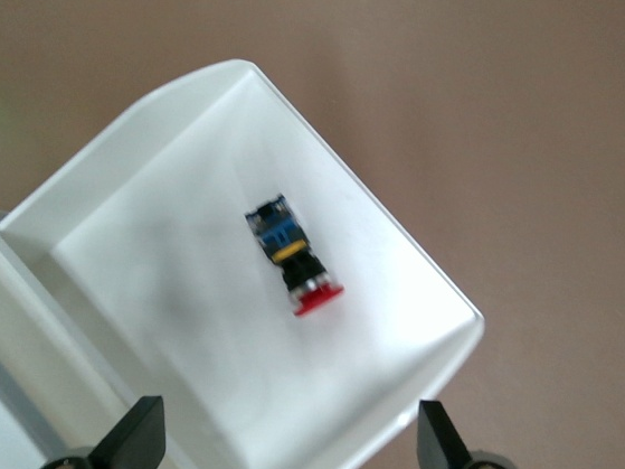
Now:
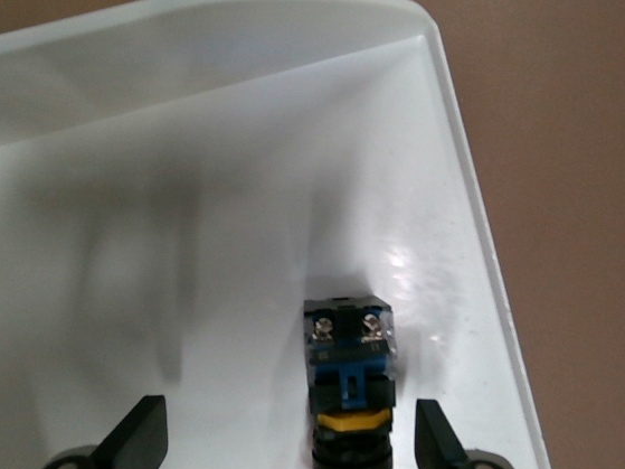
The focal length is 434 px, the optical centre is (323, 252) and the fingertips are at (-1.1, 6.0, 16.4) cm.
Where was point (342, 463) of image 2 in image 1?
[296, 275]
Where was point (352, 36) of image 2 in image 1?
[216, 89]
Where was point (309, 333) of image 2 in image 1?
[253, 227]
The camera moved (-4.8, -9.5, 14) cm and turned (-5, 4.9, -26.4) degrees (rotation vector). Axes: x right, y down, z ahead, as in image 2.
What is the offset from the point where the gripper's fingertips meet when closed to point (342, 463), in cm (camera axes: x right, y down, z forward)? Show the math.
Same point in image 1: (296, 275)
Lens distortion: small
With the camera's turn undone = (296, 275) rotated by (5, -4.9, 26.4) degrees = (261, 215)
Shift in y = 215 - 463 = -248 px
Pixels from centre = 215 - 252 = -37 px
Depth = (focal length * move down - pixels from centre * move ahead) / shift = (434 * (-9.5) - (-37) * 14) / (-248) = (-4123 - (-518)) / (-248) = -3605 / (-248) = 14.5 cm
Right of the camera = (x - centre x) * depth / focal length = (342 - 323) * 14.5 / 434 = 0.6 cm
Down from the camera = (y - centre y) * depth / focal length = (463 - 252) * 14.5 / 434 = 7.0 cm
Offset = (right, down, depth) - fingertips = (0.6, 7.0, 14.5) - (-1.1, 6.0, 16.4) = (1.7, 1.0, -1.9) cm
Between the fingers? yes
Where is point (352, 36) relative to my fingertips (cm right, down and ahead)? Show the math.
Same point in image 1: (216, 89)
Lens distortion: small
With the camera's turn undone = (216, 89) rotated by (5, -4.9, 26.4) degrees = (270, 0)
Shift in x = 270 - 352 = -82 px
Pixels from centre = 270 - 323 = -53 px
Depth = (focal length * move right - pixels from centre * move ahead) / shift = (434 * (-4.8) - (-53) * 14) / (-82) = (-2083.2 - (-742)) / (-82) = -1341.2 / (-82) = 16.4 cm
Right of the camera = (x - centre x) * depth / focal length = (352 - 323) * 16.4 / 434 = 1.1 cm
Down from the camera = (y - centre y) * depth / focal length = (36 - 252) * 16.4 / 434 = -8.2 cm
Offset = (right, down, depth) - fingertips = (1.1, -8.2, 16.4) - (-1.1, 6.0, 16.4) = (2.2, -14.2, 0.0) cm
Between the fingers? no
